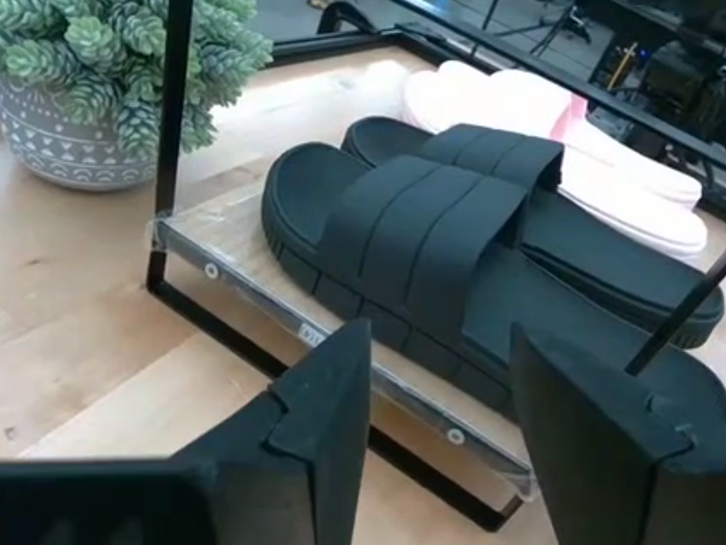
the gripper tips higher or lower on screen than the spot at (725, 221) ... lower
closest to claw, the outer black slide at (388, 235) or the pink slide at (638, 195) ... the outer black slide
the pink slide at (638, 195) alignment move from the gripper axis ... right by 16.5 centimeters and down by 4.4 centimeters
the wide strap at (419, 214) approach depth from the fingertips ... 13.4 centimeters
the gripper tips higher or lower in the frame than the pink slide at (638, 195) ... lower
